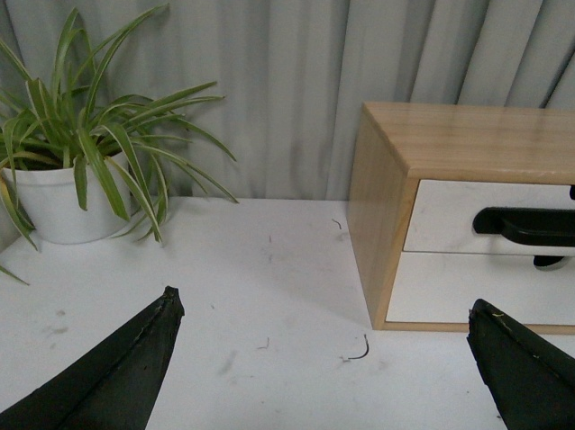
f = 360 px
Estimate how far from the lens the white pot located at (59,210) is. 50.6cm
Tell me the distance between the spot at (191,273) and the white pot located at (59,210). 20.8cm
The spot at (534,49) is it farther from camera than the spot at (124,139)? yes
From the camera, how far is the spot at (408,247)? 35.9cm
Kindly provide the distance between the spot at (534,49) and the spot at (191,236). 59.3cm
which one closer to camera, the spot at (191,273) or the spot at (513,242)? the spot at (513,242)
How far away from the viewer does the spot at (232,25) sit? 54.4cm
How far is the spot at (191,236) from where the picture was taken? 58.1cm
